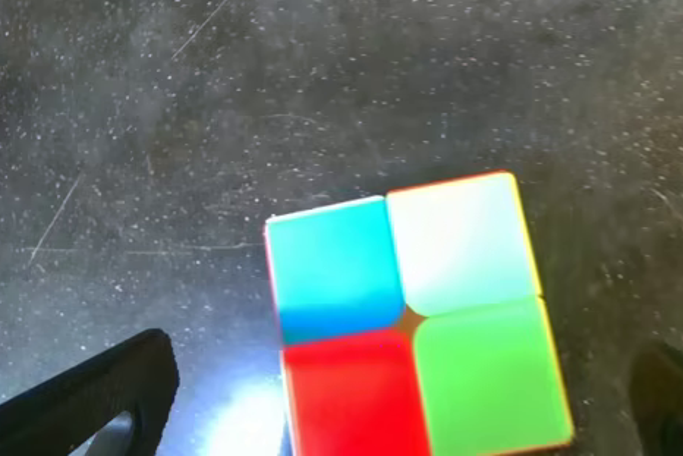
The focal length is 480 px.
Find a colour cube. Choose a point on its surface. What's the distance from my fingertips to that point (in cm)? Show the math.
Where the fingertips would meet: pixel (405, 344), depth ≈ 9.9 cm
Colour cube: pixel (424, 376), depth ≈ 8.7 cm
Forward = object depth - fingertip depth = 8.7 - 9.9 = -1.2 cm
Right of the fingertips ≈ 0.3 cm
Down from the fingertips ≈ 0.2 cm
Straight-line distance = √(forward² + right² + down²) = √((-1.2)² + 0.3² + 0.2²) = 1.3 cm
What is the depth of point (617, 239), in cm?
13.7
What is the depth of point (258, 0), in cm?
16.4
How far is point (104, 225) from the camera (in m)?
0.152
